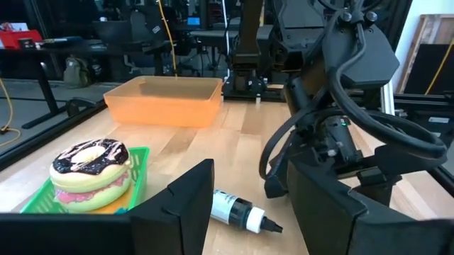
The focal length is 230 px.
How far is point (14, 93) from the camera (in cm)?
327.0
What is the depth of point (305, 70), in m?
0.257
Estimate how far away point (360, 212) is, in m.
0.060
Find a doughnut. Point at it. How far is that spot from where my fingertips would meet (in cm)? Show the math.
Where the fingertips would meet: pixel (250, 169), depth: about 11.0 cm
Doughnut: pixel (90, 168), depth: about 24.5 cm
Ahead = object depth - fingertip depth = 24.5 - 11.0 = 13.5 cm
Right of the fingertips: about -15.9 cm
Down from the fingertips: about 2.3 cm
Distance = sqrt(ahead^2 + right^2 + down^2) = sqrt(13.5^2 + (-15.9)^2 + 2.3^2) = 21.0 cm
